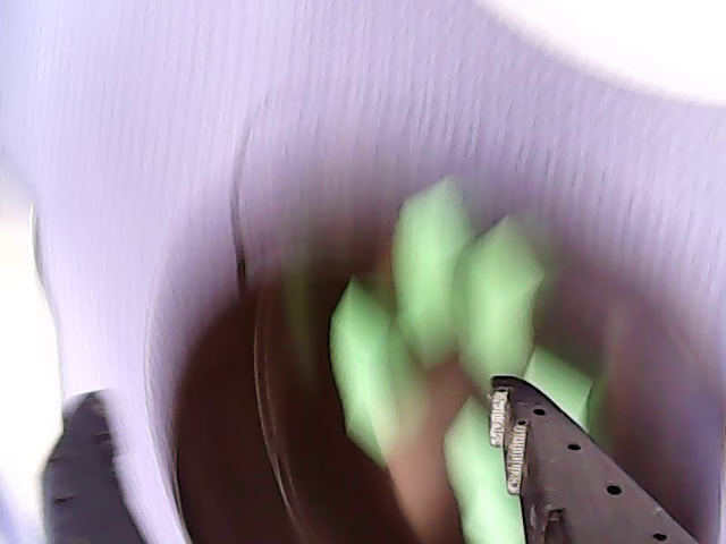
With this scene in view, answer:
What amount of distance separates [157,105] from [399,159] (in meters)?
0.12

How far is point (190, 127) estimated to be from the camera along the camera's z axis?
244 millimetres

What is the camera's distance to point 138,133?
0.827 feet

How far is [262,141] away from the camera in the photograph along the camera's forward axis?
9.30 inches

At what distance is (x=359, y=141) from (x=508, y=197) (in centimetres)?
5.8

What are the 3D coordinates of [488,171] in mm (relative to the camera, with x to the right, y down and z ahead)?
(27, -33, 209)

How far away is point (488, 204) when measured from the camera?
0.691 feet

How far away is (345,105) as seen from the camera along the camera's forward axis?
22.1 cm

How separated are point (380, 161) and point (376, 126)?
0.01 meters

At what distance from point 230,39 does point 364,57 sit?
5.9cm

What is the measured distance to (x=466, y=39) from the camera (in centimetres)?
19.7

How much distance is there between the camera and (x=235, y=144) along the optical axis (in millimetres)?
240

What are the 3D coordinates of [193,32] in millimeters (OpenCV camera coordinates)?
(-89, -98, 228)

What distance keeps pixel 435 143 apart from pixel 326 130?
4.3cm

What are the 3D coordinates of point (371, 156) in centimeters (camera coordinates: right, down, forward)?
(-1.3, -4.0, 22.3)

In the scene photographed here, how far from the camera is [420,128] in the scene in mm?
213

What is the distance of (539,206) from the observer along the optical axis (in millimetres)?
204

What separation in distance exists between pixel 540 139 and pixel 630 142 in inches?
1.20
